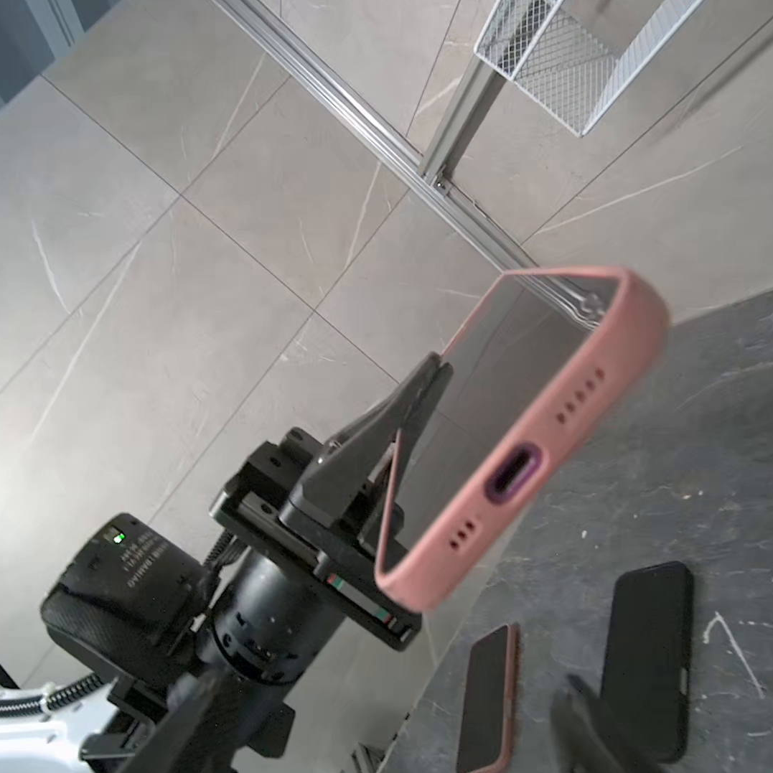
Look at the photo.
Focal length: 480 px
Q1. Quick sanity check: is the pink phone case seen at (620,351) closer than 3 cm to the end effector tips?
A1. No.

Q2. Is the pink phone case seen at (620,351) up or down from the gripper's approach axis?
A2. Up.

